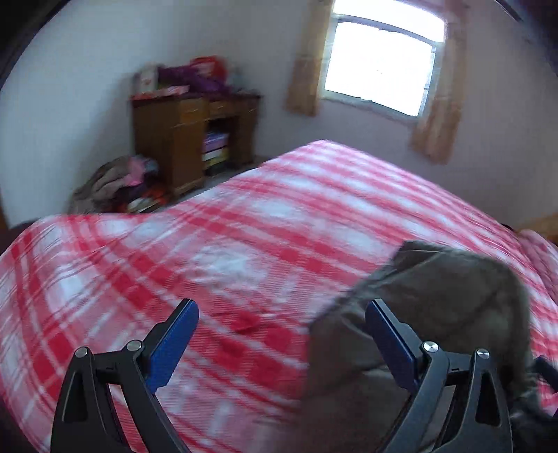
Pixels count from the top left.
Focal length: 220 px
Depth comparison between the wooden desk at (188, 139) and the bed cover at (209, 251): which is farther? wooden desk
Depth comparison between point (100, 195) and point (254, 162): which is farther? point (254, 162)
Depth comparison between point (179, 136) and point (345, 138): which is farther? point (345, 138)
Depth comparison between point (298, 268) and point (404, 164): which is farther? point (404, 164)
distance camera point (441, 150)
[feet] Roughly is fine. 5
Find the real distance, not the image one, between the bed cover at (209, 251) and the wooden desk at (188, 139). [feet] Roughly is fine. 5
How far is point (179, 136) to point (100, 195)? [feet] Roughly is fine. 2
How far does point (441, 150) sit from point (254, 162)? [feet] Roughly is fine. 6
